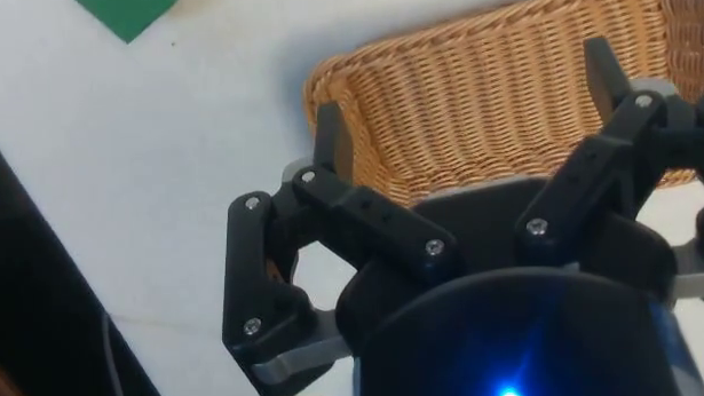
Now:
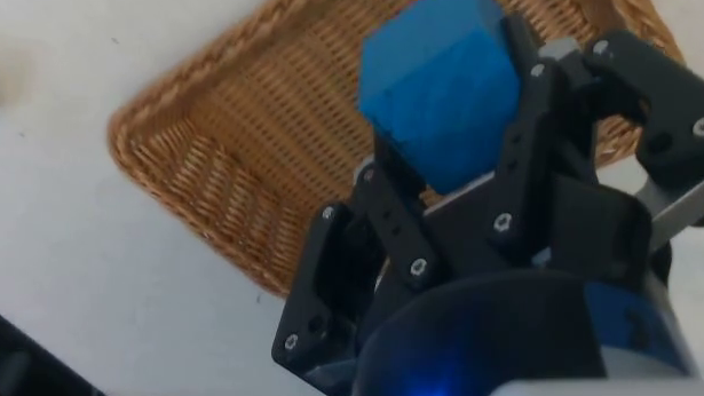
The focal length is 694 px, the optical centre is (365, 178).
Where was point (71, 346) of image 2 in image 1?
[92, 241]
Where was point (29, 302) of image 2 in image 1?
[75, 192]
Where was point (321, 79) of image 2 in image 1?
[467, 73]
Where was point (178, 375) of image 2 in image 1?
[183, 287]
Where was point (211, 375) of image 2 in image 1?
[215, 292]
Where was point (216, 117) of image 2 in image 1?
[368, 78]
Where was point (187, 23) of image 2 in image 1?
out of view
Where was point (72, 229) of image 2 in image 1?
[167, 136]
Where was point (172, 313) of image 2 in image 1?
[214, 230]
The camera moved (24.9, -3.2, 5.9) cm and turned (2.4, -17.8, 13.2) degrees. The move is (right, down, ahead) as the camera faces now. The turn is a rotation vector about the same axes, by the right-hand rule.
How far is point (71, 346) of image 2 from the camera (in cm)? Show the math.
In image 1: (92, 241)
Lens distortion: small
Corrected for the turn = (92, 241) rotated by (-2.4, 17.8, -13.2) degrees = (341, 299)
Parallax in x = 341 − 71 = 270 px
Pixels from centre = 341 − 365 = -24 px
Depth = (focal length × move right − pixels from centre × move ahead) / parallax = (694 × 24.9 − (-24) × 5.9) / 270 = (17280.6 − (-141.6)) / 270 = 17422.2 / 270 = 64.5 cm
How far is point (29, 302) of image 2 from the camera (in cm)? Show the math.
In image 1: (75, 192)
Lens distortion: small
Corrected for the turn = (75, 192) rotated by (-2.4, 17.8, -13.2) degrees = (317, 257)
Parallax in x = 317 − 29 = 288 px
Pixels from centre = 317 − 365 = -48 px
Depth = (focal length × move right − pixels from centre × move ahead) / parallax = (694 × 24.9 − (-48) × 5.9) / 288 = (17280.6 − (-283.2)) / 288 = 17563.8 / 288 = 61.0 cm
